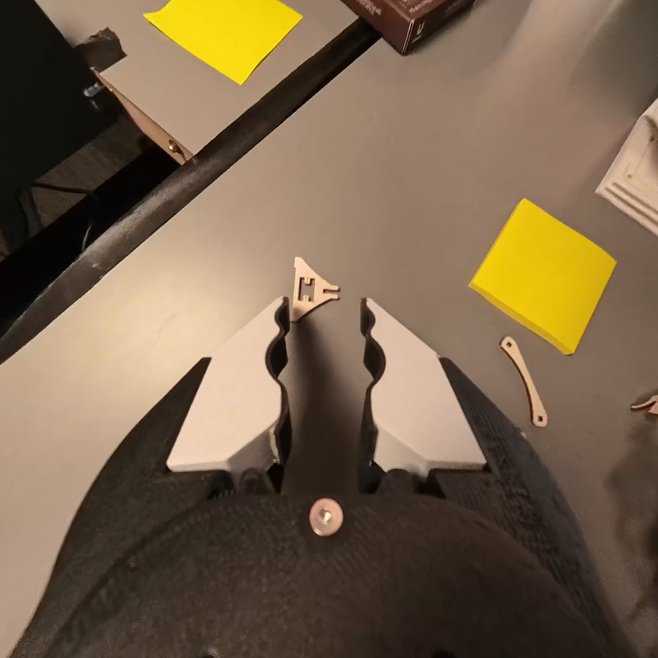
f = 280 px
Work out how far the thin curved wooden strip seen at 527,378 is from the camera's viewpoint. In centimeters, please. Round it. Roughly 17 cm.
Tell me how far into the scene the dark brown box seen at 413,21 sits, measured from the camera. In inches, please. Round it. That's 7 in.
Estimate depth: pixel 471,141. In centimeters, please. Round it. I'd estimate 20 cm.
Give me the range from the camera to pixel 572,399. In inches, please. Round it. The depth is 7 in.
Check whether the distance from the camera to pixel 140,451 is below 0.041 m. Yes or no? no
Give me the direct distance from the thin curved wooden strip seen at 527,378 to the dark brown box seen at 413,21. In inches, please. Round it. roughly 10 in
